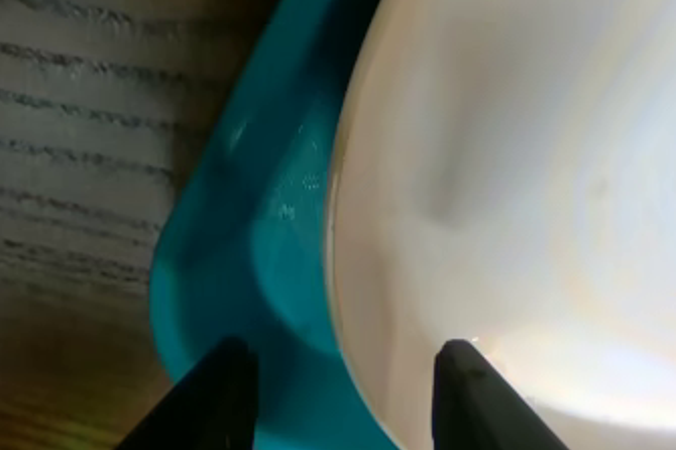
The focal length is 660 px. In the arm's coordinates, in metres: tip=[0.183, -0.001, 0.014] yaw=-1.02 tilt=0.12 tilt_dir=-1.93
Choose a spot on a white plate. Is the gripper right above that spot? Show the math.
White plate: at (658, 184)
Spot straight below the gripper: (337, 339)
Error right in the image ≈ 0.049 m
Error up in the image ≈ 0.021 m
Image right, in the arm's axes = (cos(yaw), sin(yaw)) = (cos(-1.02), sin(-1.02)) = (0.523, -0.852)
Image up, in the arm's axes = (-sin(yaw), cos(yaw)) = (0.852, 0.523)
Move = error right × image right + error up × image up = 0.049 × (0.523, -0.852) + 0.021 × (0.852, 0.523) = (0.044, -0.031) m
Goal = tip + move = (0.183, -0.001) + (0.044, -0.031) = (0.227, -0.032) m
Distance to move = √(0.044² + (-0.031)²) = 0.054 m
Lined up (within 0.02 m)? 0.054 ≥ 0.02, so no
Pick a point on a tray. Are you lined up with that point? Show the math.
Tray: at (237, 275)
Spot straight below the gripper: (337, 339)
Error right in the image ≈ -0.014 m
Error up in the image ≈ 0.008 m
Image right, in the arm's axes = (cos(yaw), sin(yaw)) = (cos(-1.02), sin(-1.02)) = (0.523, -0.852)
Image up, in the arm's axes = (-sin(yaw), cos(yaw)) = (0.852, 0.523)
Move = error right × image right + error up × image up = -0.014 × (0.523, -0.852) + 0.008 × (0.852, 0.523) = (-0.001, 0.016) m
Goal = tip + move = (0.183, -0.001) + (-0.001, 0.016) = (0.182, 0.015) m
Distance to move = √((-0.001)² + 0.016²) = 0.016 m
Lined up (within 0.02 m)? 0.016 < 0.02, so yes
